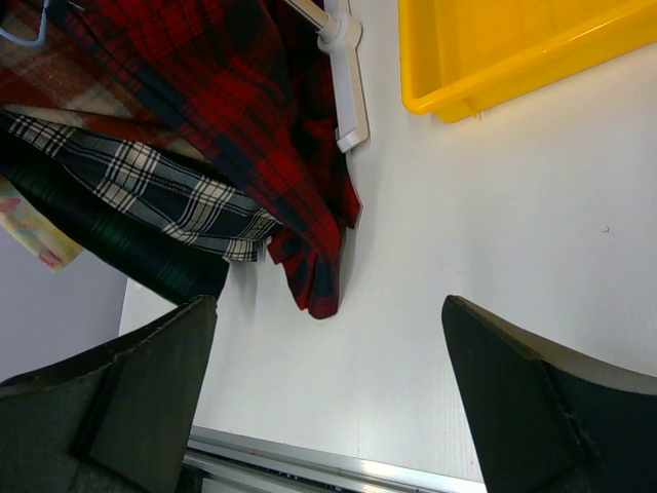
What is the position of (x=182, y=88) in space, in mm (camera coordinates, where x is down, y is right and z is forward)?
(-139, -129, 343)

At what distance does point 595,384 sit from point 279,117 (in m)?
0.388

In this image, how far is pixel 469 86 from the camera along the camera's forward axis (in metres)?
0.336

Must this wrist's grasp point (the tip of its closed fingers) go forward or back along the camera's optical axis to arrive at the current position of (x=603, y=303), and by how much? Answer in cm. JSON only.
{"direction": "forward", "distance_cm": 13.6}

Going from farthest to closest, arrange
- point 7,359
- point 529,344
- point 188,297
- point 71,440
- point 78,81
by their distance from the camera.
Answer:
point 7,359, point 188,297, point 78,81, point 529,344, point 71,440

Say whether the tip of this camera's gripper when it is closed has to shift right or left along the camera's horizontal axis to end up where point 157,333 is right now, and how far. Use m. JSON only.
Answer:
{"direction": "left", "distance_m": 0.043}

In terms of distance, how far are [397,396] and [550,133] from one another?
0.269 m

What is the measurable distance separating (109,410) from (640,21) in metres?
0.377

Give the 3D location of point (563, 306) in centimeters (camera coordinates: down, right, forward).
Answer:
(4.2, 17.4, 30.2)

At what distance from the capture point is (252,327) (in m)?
0.542

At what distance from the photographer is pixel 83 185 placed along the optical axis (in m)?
0.403

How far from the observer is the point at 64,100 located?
362 millimetres

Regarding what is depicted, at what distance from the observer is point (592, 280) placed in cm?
29.3

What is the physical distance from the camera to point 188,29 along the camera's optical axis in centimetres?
34.8

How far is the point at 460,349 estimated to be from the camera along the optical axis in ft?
0.427

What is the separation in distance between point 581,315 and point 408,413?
16.9cm

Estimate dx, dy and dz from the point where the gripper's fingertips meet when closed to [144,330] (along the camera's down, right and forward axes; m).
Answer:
(0.002, -0.048, -0.043)

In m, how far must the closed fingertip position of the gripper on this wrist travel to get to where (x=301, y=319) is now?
0.341

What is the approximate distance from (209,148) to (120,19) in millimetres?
118

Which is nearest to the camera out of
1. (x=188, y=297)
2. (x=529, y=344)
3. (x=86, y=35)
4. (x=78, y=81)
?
(x=529, y=344)

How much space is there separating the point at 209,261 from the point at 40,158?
0.662 ft

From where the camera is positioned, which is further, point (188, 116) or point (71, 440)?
point (188, 116)

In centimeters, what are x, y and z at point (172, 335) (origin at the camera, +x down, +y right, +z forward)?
(2.3, -4.4, 10.9)

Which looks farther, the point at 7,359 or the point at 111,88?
the point at 7,359

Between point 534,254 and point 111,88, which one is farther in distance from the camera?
point 111,88

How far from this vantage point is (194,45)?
0.354m

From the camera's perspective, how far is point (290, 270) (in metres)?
0.497
